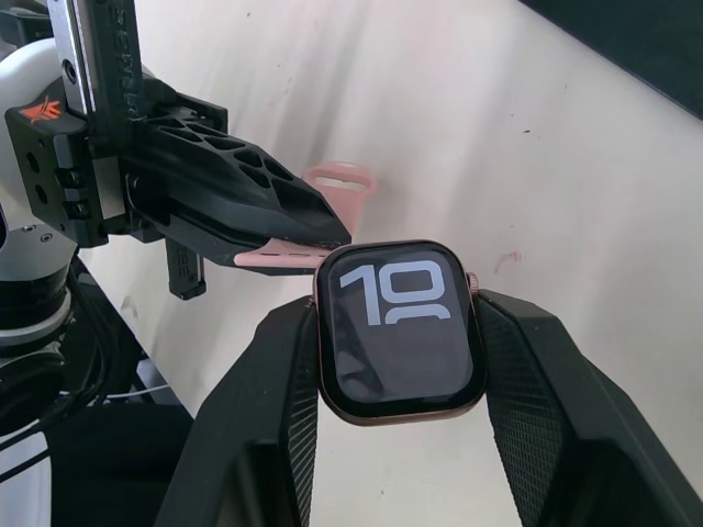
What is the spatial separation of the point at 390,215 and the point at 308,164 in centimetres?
6.9

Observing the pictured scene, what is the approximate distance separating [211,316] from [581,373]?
0.838 ft

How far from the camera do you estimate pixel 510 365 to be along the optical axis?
3.05 inches

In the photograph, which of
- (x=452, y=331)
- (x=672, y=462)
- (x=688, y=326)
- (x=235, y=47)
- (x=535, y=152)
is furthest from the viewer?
(x=235, y=47)

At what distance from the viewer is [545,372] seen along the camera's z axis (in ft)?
0.21

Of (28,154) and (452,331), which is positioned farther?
(28,154)

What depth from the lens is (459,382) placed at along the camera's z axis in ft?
0.28

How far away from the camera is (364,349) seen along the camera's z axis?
0.292ft

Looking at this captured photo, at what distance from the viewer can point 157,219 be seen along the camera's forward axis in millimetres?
136

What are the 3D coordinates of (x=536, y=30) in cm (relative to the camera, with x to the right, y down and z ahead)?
(6.7, -8.6, 15.5)

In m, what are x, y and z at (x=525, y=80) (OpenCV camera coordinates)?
(0.063, -0.068, 0.156)

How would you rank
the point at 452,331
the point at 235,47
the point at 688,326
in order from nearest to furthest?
1. the point at 452,331
2. the point at 688,326
3. the point at 235,47

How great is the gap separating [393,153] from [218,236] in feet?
0.33

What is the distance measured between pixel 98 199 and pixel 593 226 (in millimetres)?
156

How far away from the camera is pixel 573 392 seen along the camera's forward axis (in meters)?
0.06

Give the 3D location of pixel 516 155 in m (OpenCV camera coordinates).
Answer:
(0.059, -0.040, 0.155)

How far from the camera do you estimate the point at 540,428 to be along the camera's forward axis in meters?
0.07

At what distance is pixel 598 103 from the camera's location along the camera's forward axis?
13.9cm

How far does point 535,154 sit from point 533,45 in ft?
0.14

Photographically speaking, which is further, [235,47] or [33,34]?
[235,47]

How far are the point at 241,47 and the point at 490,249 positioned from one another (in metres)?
0.24

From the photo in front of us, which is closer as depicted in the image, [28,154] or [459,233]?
[28,154]

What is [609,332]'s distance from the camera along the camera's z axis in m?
0.13
